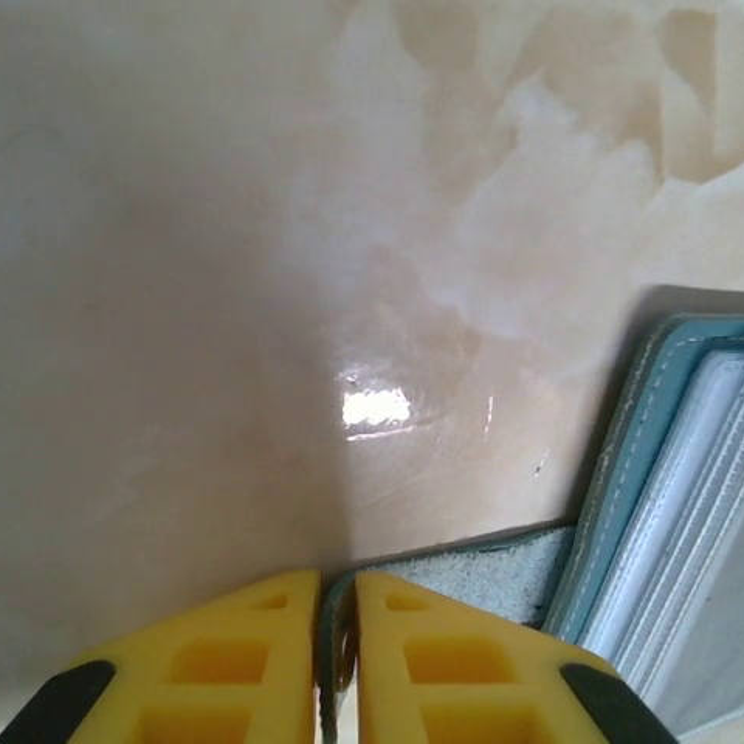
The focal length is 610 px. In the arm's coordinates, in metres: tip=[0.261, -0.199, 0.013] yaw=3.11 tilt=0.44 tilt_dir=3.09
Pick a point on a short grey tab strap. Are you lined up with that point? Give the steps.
Short grey tab strap: at (467, 563)
Spot straight below the gripper: (337, 599)
Gap right in the picture ~ 0.024 m
Gap up in the picture ~ -0.002 m
Picture right, in the arm's axes = (cos(yaw), sin(yaw)) = (cos(3.11), sin(3.11)) = (-1.000, 0.032)
Picture up, in the arm's axes = (-sin(yaw), cos(yaw)) = (-0.032, -1.000)
Move = gap right * picture right + gap up * picture up = 0.024 * (-1.000, 0.032) + (-0.002) * (-0.032, -1.000) = (-0.024, 0.003) m
Target = tip + move = (0.261, -0.199) + (-0.024, 0.003) = (0.237, -0.196) m
Distance to move = sqrt((-0.024)**2 + 0.003**2) = 0.024 m
Lined up (within 0.02 m)? 0.024 >= 0.02, so no
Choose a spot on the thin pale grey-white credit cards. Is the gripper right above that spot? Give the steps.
Thin pale grey-white credit cards: at (738, 513)
Spot straight below the gripper: (337, 599)
Gap right in the picture ~ 0.078 m
Gap up in the picture ~ -0.002 m
Picture right, in the arm's axes = (cos(yaw), sin(yaw)) = (cos(3.11), sin(3.11)) = (-1.000, 0.032)
Picture up, in the arm's axes = (-sin(yaw), cos(yaw)) = (-0.032, -1.000)
Move = gap right * picture right + gap up * picture up = 0.078 * (-1.000, 0.032) + (-0.002) * (-0.032, -1.000) = (-0.078, 0.004) m
Target = tip + move = (0.261, -0.199) + (-0.078, 0.004) = (0.183, -0.195) m
Distance to move = sqrt((-0.078)**2 + 0.004**2) = 0.078 m
Lined up (within 0.02 m)? 0.078 >= 0.02, so no
